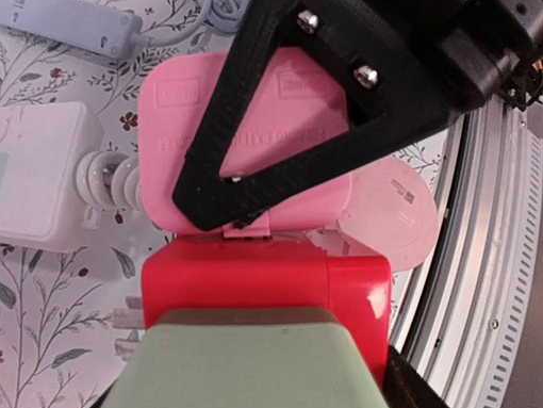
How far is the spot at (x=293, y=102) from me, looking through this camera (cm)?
9.9 centimeters
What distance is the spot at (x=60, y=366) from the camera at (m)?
0.218 meters
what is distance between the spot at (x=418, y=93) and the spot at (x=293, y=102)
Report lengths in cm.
3.5 centimeters
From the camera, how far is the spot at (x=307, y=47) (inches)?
3.7 inches
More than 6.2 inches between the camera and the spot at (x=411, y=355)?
yep
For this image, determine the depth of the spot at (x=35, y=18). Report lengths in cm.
25.7 centimeters
